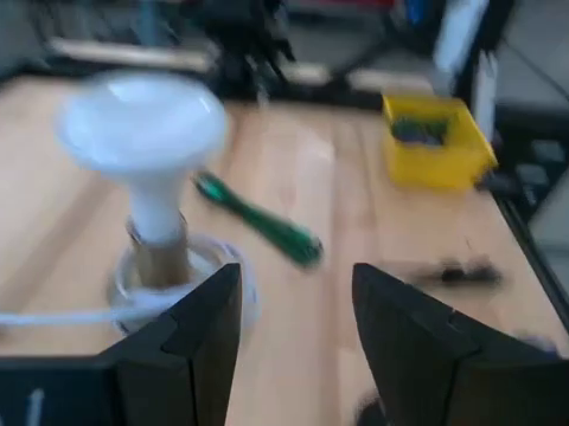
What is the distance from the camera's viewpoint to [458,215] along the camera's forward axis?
448mm

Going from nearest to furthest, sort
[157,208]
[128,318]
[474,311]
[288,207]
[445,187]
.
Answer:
[157,208], [128,318], [474,311], [288,207], [445,187]

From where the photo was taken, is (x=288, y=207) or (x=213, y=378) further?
(x=288, y=207)

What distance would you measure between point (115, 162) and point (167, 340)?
14.7 centimetres

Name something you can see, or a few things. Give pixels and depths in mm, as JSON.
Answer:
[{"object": "white lamp", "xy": [145, 130], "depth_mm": 201}]

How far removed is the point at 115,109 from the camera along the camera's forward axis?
0.687 ft

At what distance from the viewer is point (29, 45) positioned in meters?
3.015

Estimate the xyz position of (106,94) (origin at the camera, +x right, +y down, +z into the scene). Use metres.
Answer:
(-0.104, -0.070, 0.218)

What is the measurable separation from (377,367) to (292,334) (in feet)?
0.734

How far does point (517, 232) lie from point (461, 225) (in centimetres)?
6.2

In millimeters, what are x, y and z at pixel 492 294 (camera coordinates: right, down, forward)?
(191, 75, 361)

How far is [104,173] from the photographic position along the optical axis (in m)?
0.190

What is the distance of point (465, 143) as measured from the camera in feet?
1.730

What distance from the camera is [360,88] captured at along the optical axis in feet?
2.212

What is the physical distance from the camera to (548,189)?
687mm

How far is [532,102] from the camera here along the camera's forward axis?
68.2cm

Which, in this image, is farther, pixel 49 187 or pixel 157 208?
pixel 49 187

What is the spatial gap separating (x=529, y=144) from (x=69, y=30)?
2577mm
